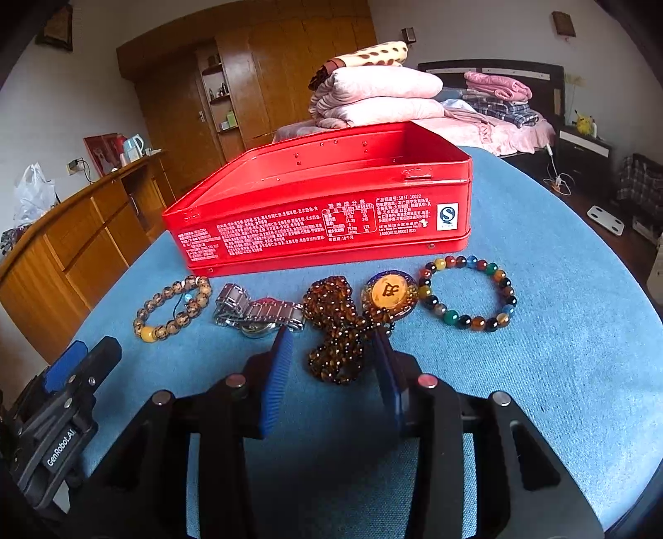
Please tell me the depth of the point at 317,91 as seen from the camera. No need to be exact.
1.15 metres.

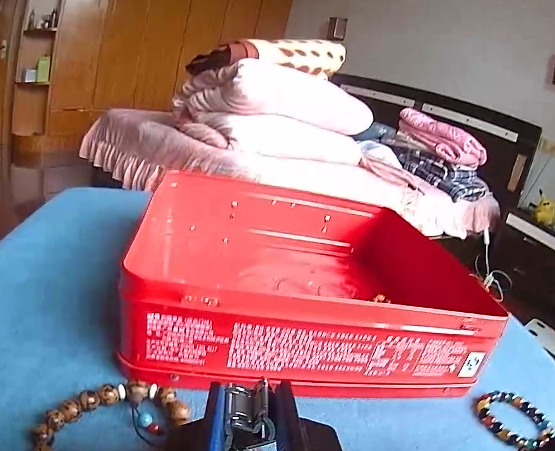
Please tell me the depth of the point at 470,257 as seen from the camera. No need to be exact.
2.05 metres.

